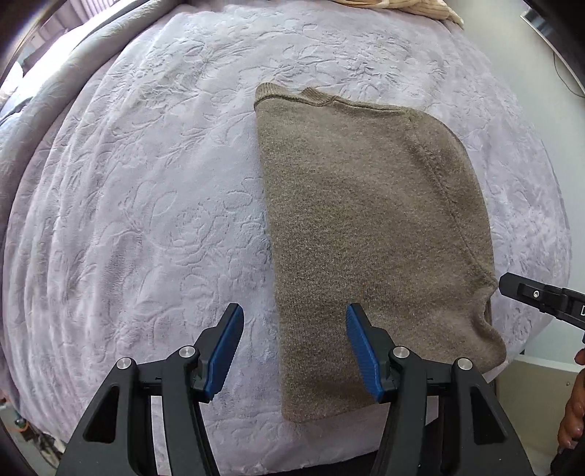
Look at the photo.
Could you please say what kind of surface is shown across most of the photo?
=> A pale lilac quilted bedspread
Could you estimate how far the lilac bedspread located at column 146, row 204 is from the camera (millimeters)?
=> 222 millimetres
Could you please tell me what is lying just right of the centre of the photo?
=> A soft, fuzzy cloth item
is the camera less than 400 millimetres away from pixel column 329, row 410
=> Yes
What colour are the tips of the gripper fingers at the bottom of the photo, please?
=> The tips of the gripper fingers are blue.
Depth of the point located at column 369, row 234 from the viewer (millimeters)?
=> 188 millimetres
